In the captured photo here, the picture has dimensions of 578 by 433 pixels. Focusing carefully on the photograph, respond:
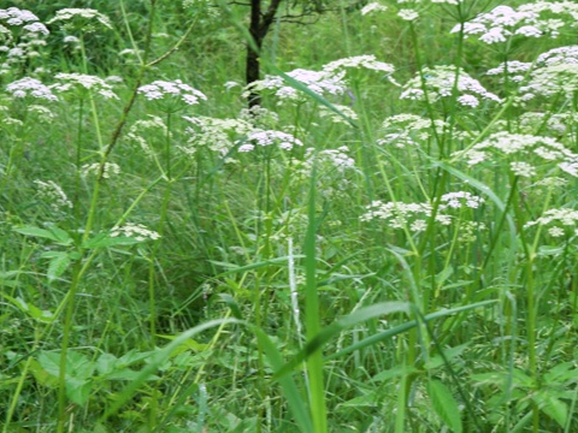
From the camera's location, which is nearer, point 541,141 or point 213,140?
point 541,141

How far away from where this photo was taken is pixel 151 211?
13.0 feet

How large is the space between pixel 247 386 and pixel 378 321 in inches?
18.3

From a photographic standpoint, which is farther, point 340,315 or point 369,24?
point 369,24

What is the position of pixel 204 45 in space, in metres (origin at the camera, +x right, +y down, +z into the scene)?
(-0.58, -1.17, 6.95)

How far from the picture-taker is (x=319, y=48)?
22.7 feet

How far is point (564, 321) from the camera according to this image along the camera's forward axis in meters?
3.05

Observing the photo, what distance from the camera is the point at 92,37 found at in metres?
7.03

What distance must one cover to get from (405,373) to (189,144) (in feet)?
3.54

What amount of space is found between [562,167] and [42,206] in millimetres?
2227

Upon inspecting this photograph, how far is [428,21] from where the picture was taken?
7.00 metres

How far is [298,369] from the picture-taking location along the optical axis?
7.15 ft

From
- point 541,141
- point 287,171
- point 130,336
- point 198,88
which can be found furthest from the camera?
point 198,88

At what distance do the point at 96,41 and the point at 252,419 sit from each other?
501 cm

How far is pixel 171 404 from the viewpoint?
258 cm

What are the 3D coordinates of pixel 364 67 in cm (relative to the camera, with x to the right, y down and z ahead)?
(19, -37, 255)

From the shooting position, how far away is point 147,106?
5.17m

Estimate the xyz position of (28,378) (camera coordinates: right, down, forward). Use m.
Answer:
(-0.72, 0.45, 2.82)

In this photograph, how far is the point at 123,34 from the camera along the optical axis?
7.15 metres

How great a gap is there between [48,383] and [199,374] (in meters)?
0.37

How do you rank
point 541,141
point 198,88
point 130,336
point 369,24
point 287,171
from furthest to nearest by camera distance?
point 369,24, point 198,88, point 130,336, point 287,171, point 541,141

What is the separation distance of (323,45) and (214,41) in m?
0.75

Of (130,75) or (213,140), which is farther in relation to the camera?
(130,75)
